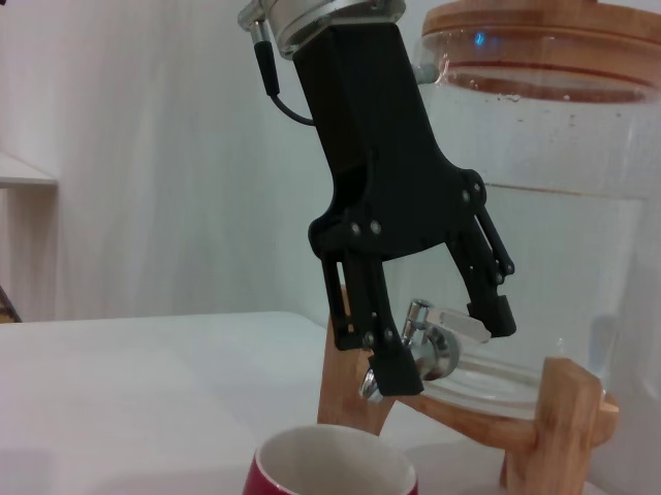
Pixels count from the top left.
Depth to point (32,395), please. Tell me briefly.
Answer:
20.9 inches or so.
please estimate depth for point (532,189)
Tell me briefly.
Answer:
Approximately 13.2 inches.
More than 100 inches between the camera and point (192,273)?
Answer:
Nope
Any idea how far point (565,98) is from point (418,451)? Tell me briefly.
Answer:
Close to 12.9 inches.
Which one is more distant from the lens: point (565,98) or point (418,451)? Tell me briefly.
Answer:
I think point (418,451).
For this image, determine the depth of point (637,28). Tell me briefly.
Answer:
Its depth is about 12.0 inches.
